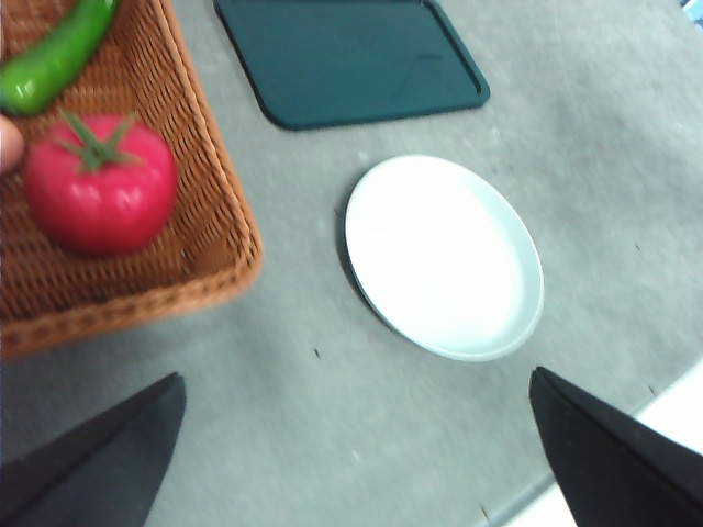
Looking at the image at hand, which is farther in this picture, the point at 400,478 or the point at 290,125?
the point at 290,125

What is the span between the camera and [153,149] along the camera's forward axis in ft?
0.942

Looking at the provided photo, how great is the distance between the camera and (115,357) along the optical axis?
1.000 ft

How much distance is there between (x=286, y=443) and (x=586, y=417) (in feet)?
0.842

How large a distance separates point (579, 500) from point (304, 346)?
0.873ft

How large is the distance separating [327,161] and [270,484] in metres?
0.261

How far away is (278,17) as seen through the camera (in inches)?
19.17

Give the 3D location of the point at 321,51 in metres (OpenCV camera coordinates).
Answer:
(-0.038, -0.209, 0.490)

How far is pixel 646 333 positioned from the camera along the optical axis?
0.493 metres

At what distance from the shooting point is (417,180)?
457 mm

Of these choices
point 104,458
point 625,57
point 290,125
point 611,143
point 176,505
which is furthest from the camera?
point 625,57

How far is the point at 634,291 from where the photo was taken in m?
0.514

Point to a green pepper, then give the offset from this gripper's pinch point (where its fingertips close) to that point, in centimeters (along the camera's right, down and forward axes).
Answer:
(55, 55), offset (-20.2, -16.8, 20.8)

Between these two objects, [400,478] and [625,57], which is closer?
[400,478]

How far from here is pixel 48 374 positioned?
288 millimetres

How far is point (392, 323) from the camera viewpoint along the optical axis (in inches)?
14.76

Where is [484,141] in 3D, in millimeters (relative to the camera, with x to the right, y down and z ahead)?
(133, -131, 529)

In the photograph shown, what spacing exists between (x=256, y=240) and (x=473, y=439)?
218mm
